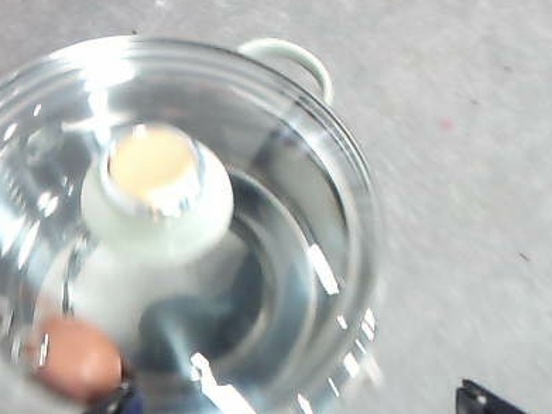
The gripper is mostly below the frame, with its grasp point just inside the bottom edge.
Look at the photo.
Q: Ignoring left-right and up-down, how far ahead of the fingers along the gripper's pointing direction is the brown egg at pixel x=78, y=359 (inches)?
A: 7.6 in.
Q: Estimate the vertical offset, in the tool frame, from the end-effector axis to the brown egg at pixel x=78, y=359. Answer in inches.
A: Down 3.6 in.
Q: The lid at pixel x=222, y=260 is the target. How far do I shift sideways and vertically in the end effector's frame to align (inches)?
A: Left 2.2 in, down 3.1 in.
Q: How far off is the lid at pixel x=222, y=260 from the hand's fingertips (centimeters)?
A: 33.1 cm.
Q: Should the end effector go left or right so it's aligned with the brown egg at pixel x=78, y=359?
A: Left.
